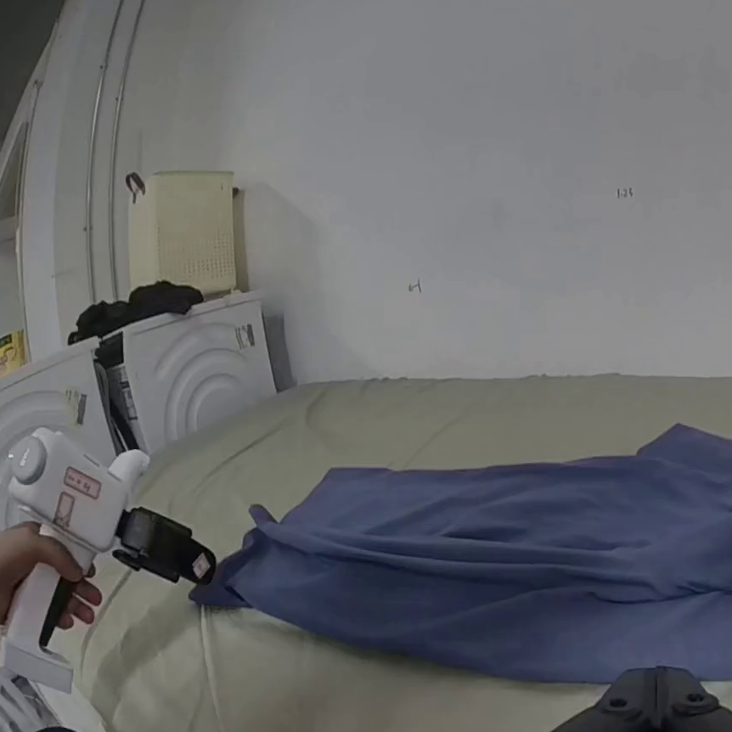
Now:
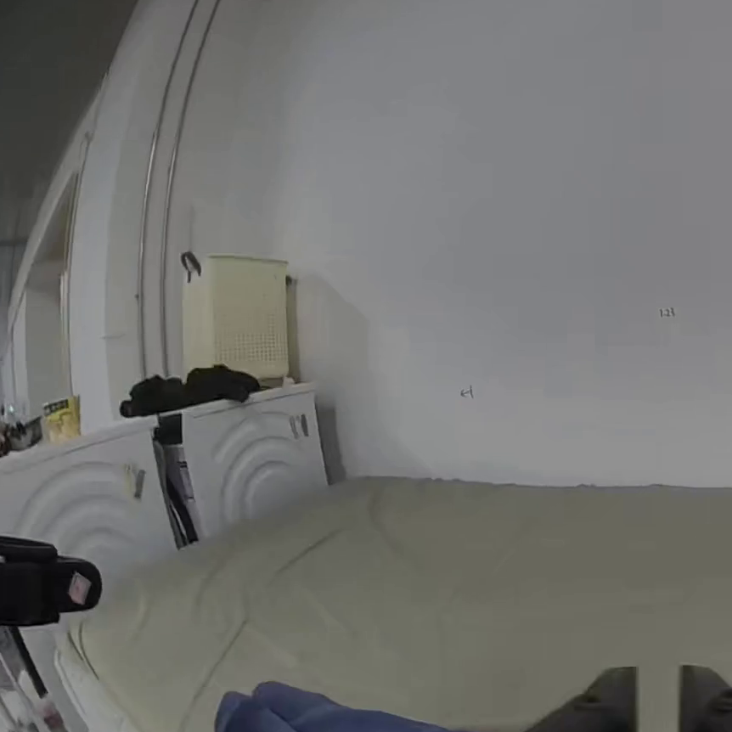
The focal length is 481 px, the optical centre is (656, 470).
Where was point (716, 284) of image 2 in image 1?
[678, 163]
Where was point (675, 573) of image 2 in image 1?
[618, 451]
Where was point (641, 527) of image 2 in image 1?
[588, 411]
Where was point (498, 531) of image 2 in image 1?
[435, 419]
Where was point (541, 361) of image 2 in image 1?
[491, 249]
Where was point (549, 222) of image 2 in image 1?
[502, 105]
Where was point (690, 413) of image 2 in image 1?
[649, 299]
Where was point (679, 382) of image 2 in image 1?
[638, 267]
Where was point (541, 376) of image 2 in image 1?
[491, 265]
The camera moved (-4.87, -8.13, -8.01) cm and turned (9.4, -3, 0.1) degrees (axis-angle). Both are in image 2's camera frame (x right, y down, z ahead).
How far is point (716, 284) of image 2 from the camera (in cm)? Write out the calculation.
Match in image 1: (678, 163)
Lens distortion: too large to triangulate
Depth by eye ≈ 123.4 cm
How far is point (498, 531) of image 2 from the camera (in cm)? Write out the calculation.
Match in image 1: (435, 419)
Lens distortion: too large to triangulate
Depth by eye ≈ 96.7 cm
